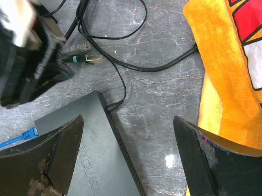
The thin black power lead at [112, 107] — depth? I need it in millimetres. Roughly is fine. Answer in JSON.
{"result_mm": 212}
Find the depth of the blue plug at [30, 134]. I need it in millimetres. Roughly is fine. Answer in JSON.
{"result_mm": 228}
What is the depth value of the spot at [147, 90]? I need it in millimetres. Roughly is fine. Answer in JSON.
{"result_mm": 225}
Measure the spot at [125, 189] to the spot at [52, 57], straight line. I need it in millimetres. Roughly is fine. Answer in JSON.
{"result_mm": 169}
